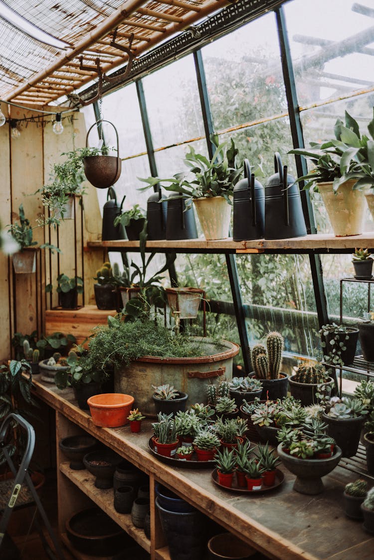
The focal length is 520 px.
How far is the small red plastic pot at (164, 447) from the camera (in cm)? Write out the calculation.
Endpoints: (154, 447), (177, 447)
Real span: about 11.3 cm
Span in the image = 177 - 154 = 23 px
Depth = focal length * real span / span in the image = 520 * 11.3 / 23 = 255.5 cm
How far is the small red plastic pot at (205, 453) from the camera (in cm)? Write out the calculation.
Endpoints: (194, 449), (216, 451)
Real span: about 9.9 cm
Span in the image = sqrt((216 - 194)^2 + (451 - 449)^2) = 22 px
Depth = focal length * real span / span in the image = 520 * 9.9 / 22 = 234.0 cm
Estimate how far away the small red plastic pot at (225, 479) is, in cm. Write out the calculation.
Endpoints: (217, 470), (231, 487)
Real span: about 9.5 cm
Span in the image = sqrt((231 - 217)^2 + (487 - 470)^2) = 22 px
Depth = focal length * real span / span in the image = 520 * 9.5 / 22 = 224.5 cm
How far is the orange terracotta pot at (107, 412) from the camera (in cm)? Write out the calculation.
Endpoints: (87, 402), (134, 402)
Real span: about 26.9 cm
Span in the image = 134 - 87 = 47 px
Depth = focal length * real span / span in the image = 520 * 26.9 / 47 = 297.6 cm
